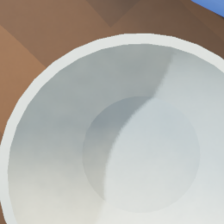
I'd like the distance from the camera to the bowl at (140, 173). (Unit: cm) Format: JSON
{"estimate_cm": 14.4}
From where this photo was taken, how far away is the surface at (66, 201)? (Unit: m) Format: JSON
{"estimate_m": 0.140}
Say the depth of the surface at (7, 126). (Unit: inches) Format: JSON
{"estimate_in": 4.6}
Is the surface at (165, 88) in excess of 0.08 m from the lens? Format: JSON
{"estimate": true}
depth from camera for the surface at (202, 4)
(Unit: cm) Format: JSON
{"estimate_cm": 12.2}
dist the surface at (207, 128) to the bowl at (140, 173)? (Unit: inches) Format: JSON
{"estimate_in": 1.2}
